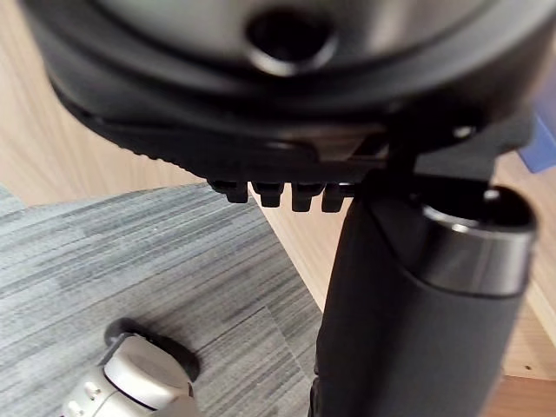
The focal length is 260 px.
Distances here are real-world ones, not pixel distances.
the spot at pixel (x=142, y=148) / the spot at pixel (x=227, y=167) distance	0.021 m
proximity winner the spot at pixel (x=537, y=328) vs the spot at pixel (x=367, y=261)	the spot at pixel (x=367, y=261)
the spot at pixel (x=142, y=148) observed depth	0.062 m
